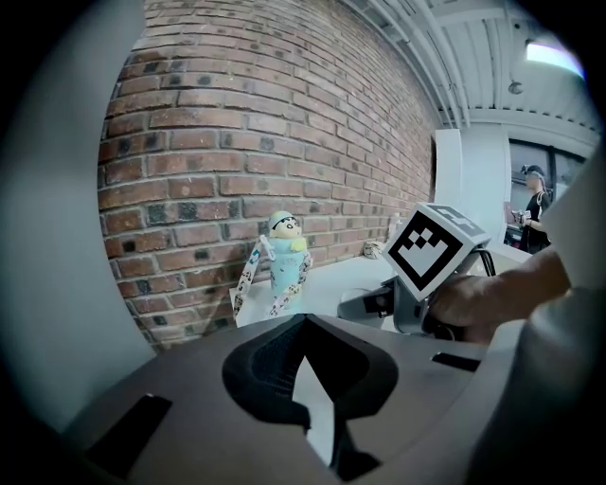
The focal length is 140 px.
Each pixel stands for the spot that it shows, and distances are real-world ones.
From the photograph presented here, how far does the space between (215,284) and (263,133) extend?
441mm

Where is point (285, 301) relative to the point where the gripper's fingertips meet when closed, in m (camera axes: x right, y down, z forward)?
(-0.042, 0.060, 0.163)

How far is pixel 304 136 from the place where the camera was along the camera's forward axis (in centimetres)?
38.2

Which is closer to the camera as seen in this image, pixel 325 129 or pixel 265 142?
pixel 265 142

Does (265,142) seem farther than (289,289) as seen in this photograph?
Yes

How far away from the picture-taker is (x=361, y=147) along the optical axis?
51.4cm

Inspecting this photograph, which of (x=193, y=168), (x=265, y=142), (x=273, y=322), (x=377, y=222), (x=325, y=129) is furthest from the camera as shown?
(x=377, y=222)

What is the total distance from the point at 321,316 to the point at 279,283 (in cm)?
20.6

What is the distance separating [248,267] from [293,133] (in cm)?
39.6

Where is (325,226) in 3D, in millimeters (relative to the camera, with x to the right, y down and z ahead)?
(83, -67, 520)

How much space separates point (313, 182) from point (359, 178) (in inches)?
9.53

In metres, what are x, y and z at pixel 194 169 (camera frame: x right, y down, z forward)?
(-0.253, -0.178, 0.266)

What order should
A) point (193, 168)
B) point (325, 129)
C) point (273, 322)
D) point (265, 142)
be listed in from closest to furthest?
point (273, 322), point (193, 168), point (265, 142), point (325, 129)

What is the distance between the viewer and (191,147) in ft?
0.807

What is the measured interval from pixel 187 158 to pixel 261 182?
7.64 inches

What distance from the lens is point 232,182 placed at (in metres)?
0.323

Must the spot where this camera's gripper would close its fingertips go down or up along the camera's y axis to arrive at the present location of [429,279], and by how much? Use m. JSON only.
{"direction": "up", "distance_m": 0.025}

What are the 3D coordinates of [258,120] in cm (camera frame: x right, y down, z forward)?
(-11.9, -33.2, 30.3)

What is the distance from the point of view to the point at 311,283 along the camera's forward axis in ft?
1.439

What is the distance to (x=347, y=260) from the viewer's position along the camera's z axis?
63.6 cm

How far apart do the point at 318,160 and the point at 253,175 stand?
224mm

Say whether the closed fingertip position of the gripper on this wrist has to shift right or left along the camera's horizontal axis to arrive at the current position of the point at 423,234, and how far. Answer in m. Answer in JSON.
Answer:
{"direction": "right", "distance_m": 0.096}

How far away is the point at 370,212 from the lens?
652mm

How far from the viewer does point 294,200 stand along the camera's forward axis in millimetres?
429

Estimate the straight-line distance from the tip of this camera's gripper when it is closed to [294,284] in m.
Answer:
0.188

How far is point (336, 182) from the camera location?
495 mm

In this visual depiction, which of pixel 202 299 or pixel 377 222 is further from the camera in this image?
pixel 377 222
